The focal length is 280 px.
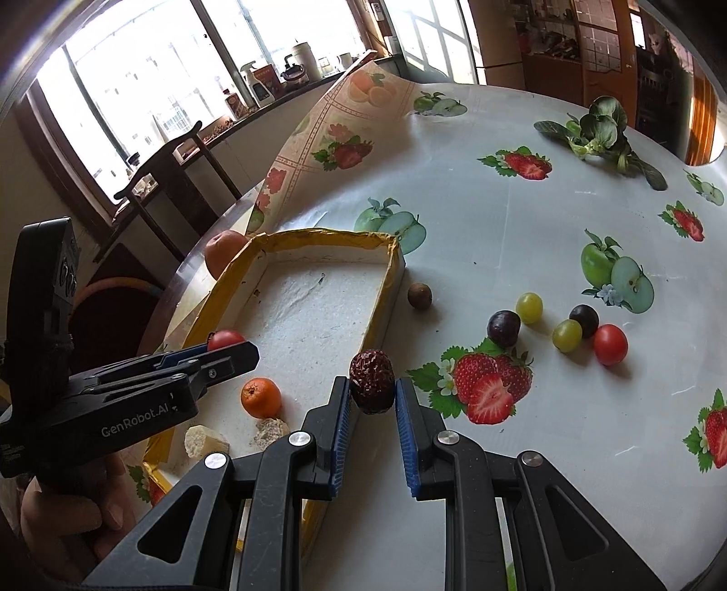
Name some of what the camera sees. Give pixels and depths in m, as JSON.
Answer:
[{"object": "date", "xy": [370, 380], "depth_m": 0.119}]

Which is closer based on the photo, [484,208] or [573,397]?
[573,397]

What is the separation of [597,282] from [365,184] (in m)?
0.29

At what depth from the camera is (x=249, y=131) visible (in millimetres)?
971

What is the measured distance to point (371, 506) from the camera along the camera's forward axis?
161 millimetres

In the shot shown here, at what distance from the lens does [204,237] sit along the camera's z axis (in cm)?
57.0

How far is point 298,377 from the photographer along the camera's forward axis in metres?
0.24

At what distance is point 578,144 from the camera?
25.1 centimetres

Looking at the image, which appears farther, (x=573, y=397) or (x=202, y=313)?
(x=202, y=313)

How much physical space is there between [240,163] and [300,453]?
133.2cm

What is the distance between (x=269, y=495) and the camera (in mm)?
51

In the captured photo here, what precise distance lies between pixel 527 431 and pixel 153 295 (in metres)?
1.37

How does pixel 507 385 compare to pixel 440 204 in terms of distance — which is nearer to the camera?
pixel 507 385

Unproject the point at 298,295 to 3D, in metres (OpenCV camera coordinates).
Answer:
(-0.078, -0.018, 0.293)

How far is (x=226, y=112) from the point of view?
0.91 meters

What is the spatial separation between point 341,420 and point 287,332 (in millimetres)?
198

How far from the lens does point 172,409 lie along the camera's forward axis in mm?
87

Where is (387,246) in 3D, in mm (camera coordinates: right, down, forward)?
(15, -62, 258)
